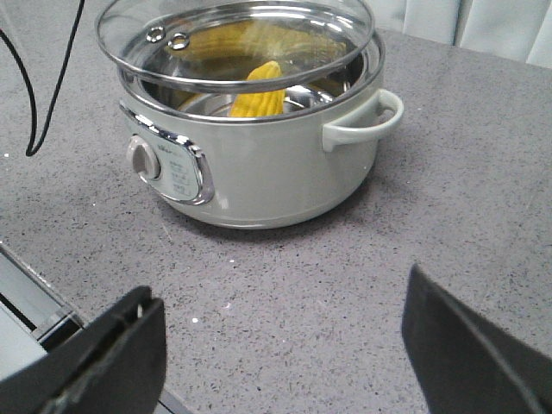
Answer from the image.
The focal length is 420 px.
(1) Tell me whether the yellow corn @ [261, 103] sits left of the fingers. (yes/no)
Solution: yes
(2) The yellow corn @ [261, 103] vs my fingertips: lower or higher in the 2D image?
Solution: In the 2D image, the yellow corn @ [261, 103] appears higher than the fingertips.
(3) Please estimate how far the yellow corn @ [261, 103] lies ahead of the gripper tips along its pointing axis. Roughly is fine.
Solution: 12 inches more.
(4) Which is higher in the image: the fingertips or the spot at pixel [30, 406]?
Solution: In the image, the fingertips appear higher than the spot at pixel [30, 406].
